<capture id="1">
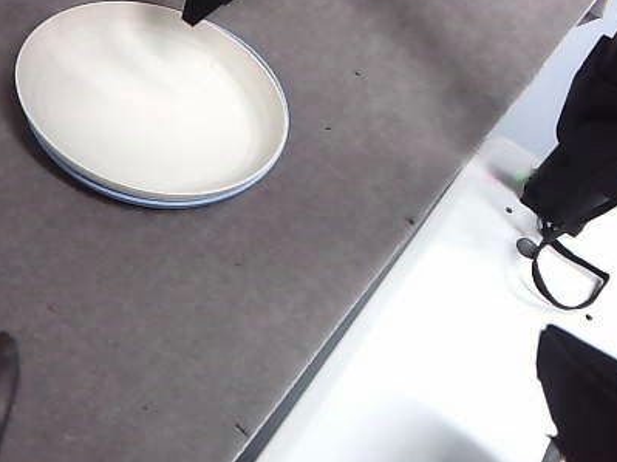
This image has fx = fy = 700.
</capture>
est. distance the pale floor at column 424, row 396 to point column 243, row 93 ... 275 mm.
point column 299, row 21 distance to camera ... 663 mm.
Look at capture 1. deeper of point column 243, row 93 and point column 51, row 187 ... Point column 243, row 93.
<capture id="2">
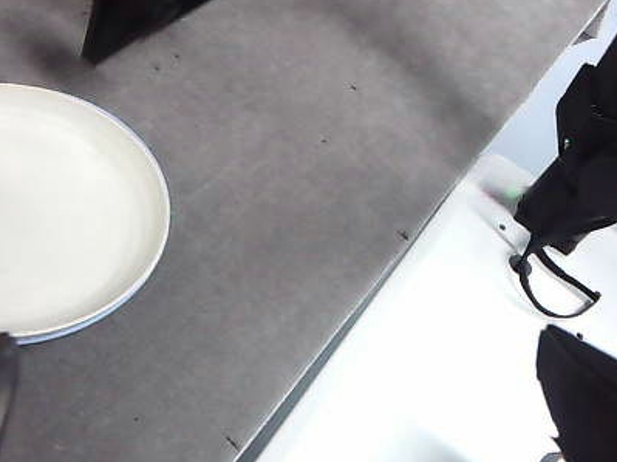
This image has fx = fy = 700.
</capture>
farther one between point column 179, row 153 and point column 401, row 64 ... Point column 401, row 64.
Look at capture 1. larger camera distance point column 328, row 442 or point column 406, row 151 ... Point column 406, row 151.
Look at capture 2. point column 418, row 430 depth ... 478 mm.
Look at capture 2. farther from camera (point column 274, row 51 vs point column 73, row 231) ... Point column 274, row 51.
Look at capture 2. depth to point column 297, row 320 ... 496 mm.
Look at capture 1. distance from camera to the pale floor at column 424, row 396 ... 484 mm.
